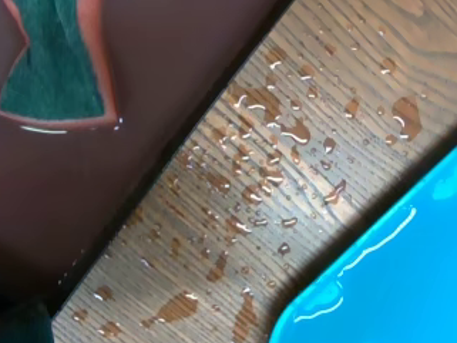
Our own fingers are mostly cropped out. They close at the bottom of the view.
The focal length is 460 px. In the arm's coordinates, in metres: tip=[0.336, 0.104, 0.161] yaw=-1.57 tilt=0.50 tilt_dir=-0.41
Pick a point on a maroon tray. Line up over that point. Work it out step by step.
Maroon tray: pixel (177, 63)
Where the gripper would land: (210, 222)
Gap right in the image ≈ -0.019 m
Gap up in the image ≈ 0.088 m
Image right, in the arm's axes = (cos(yaw), sin(yaw)) = (cos(-1.57), sin(-1.57)) = (0.001, -1.000)
Image up, in the arm's axes = (-sin(yaw), cos(yaw)) = (1.000, 0.001)
Move = gap right * image right + gap up * image up = -0.019 * (0.001, -1.000) + 0.088 * (1.000, 0.001) = (0.088, 0.019) m
Goal = tip + move = (0.336, 0.104) + (0.088, 0.019) = (0.424, 0.123) m
Length of the move = sqrt(0.088^2 + 0.019^2) = 0.090 m
Lined up before moving (within 0.02 m)? 0.090 >= 0.02, so no
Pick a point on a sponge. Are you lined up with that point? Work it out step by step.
Sponge: pixel (51, 27)
Where the gripper would land: (210, 222)
Gap right in the image ≈ -0.076 m
Gap up in the image ≈ 0.096 m
Image right, in the arm's axes = (cos(yaw), sin(yaw)) = (cos(-1.57), sin(-1.57)) = (0.001, -1.000)
Image up, in the arm's axes = (-sin(yaw), cos(yaw)) = (1.000, 0.001)
Move = gap right * image right + gap up * image up = -0.076 * (0.001, -1.000) + 0.096 * (1.000, 0.001) = (0.096, 0.076) m
Goal = tip + move = (0.336, 0.104) + (0.096, 0.076) = (0.432, 0.180) m
Length of the move = sqrt(0.096^2 + 0.076^2) = 0.122 m
Lined up (within 0.02 m)? 0.122 >= 0.02, so no
